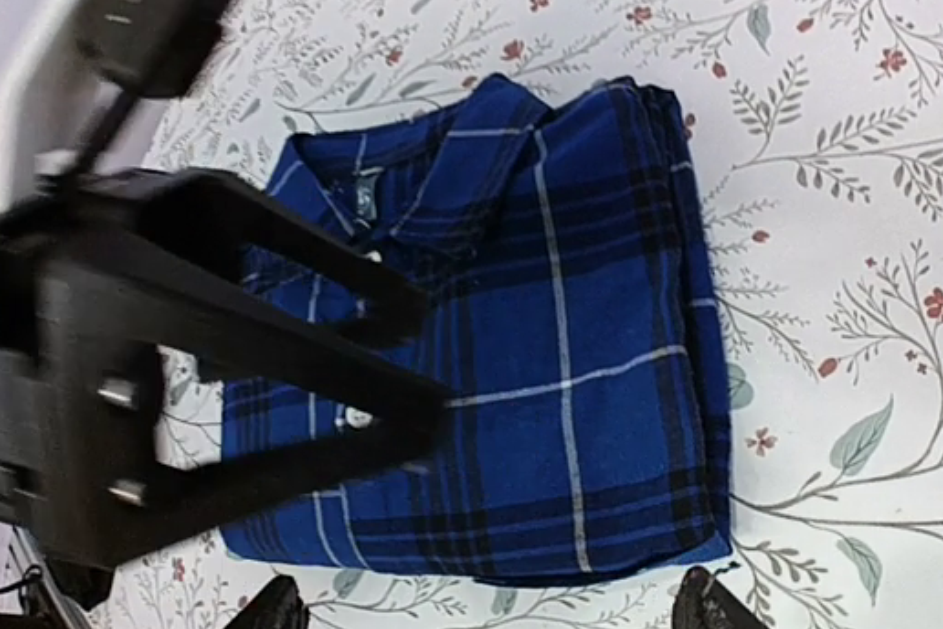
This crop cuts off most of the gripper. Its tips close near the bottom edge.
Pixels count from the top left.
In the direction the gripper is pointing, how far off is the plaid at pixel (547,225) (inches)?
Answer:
7 inches.
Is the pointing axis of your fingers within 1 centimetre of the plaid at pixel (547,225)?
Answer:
No.
